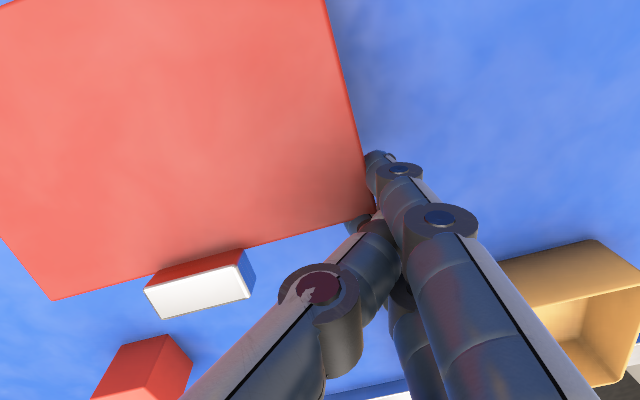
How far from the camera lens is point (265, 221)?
5.00 inches

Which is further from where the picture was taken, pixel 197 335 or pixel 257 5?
pixel 197 335

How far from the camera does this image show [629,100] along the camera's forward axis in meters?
0.191

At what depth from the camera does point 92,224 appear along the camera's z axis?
0.416 ft

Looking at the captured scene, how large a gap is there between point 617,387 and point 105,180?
3.174m

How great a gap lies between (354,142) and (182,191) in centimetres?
7.2

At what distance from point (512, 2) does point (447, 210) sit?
15.5 cm

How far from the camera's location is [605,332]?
262 mm

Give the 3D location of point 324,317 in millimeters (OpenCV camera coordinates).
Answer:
(1, 25, 65)

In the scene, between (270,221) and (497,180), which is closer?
(270,221)

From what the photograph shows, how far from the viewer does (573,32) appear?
170 mm

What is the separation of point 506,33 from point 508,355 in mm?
189

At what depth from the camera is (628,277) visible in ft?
0.681

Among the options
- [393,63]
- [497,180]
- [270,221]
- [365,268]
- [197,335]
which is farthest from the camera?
[197,335]

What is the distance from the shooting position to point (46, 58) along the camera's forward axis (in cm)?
10.3

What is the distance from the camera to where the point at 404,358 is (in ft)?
0.243

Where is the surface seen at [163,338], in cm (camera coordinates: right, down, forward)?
(-14.3, 12.6, 27.3)

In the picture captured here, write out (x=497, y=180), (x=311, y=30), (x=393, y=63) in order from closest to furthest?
(x=311, y=30) → (x=393, y=63) → (x=497, y=180)

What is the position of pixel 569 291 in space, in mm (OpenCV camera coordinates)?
(176, 65, 211)

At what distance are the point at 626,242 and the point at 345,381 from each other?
0.959ft

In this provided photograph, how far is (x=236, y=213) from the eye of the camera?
0.412 ft

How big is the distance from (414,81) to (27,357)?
0.416 metres

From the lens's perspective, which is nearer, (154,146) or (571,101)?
(154,146)
